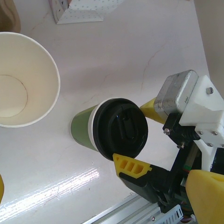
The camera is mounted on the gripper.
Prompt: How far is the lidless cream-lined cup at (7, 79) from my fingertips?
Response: around 0.219 m

